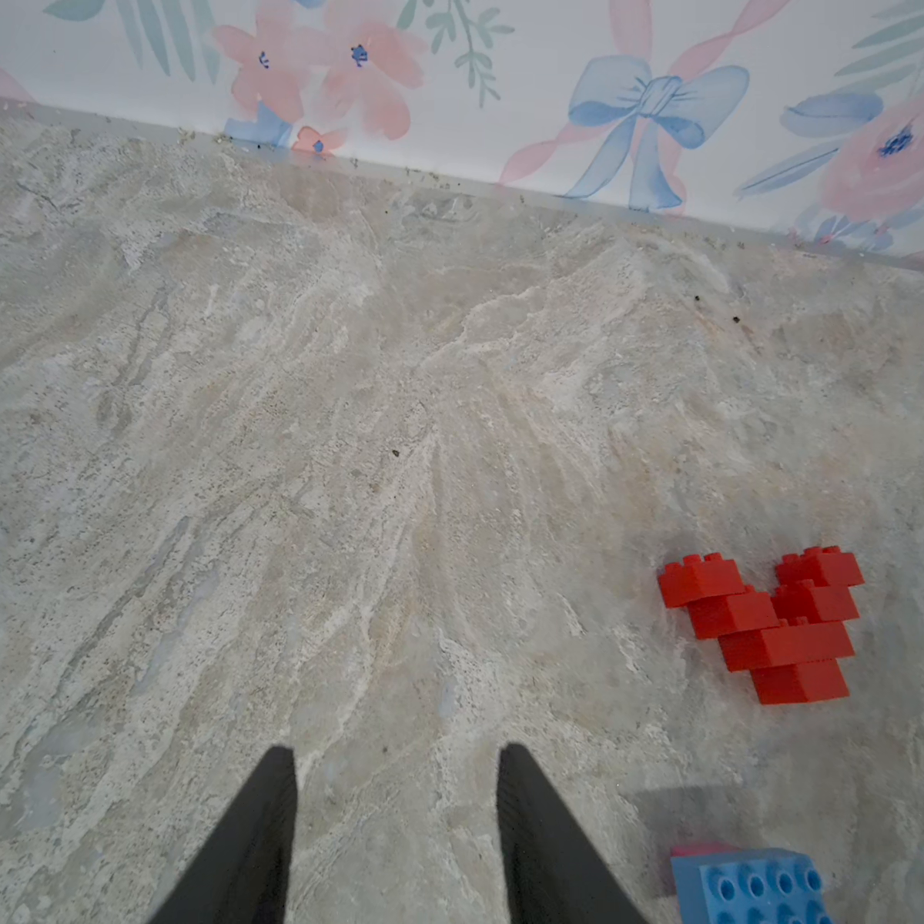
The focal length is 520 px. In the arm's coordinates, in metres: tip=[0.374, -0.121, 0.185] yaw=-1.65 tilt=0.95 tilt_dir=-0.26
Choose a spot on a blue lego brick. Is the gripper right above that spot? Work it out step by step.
Blue lego brick: at (751, 887)
Going straight down, the gripper lands at: (313, 753)
Error right in the picture ≈ 0.195 m
Error up in the picture ≈ -0.052 m
Picture right, in the arm's axes = (cos(yaw), sin(yaw)) = (cos(-1.65), sin(-1.65)) = (-0.079, -0.997)
Picture up, in the arm's axes = (-sin(yaw), cos(yaw)) = (0.997, -0.079)
Move = error right · picture right + error up · picture up = 0.195 · (-0.079, -0.997) + (-0.052) · (0.997, -0.079) = (-0.067, -0.190) m
New position = tip + move = (0.374, -0.121) + (-0.067, -0.190) = (0.307, -0.311) m
Length of the move = √((-0.067)² + (-0.190)²) = 0.201 m
Lined up (within 0.02 m)? 0.201 ≥ 0.02, so no
